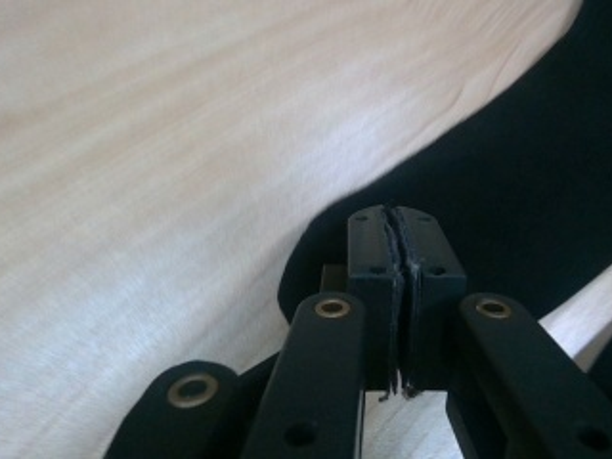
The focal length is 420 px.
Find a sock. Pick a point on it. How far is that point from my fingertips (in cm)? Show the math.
Where the fingertips would meet: pixel (385, 257), depth ≈ 11.4 cm
Sock: pixel (593, 152), depth ≈ 16.3 cm
Ahead = object depth - fingertip depth = 16.3 - 11.4 = 4.9 cm
Right of the fingertips ≈ 8.7 cm
Down from the fingertips ≈ -3.8 cm
Total distance = √(ahead² + right² + down²) = √(4.9² + 8.7² + (-3.8)²) = 10.7 cm
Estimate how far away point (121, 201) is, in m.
0.14
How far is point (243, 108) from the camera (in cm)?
15.5
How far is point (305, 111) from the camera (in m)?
0.16
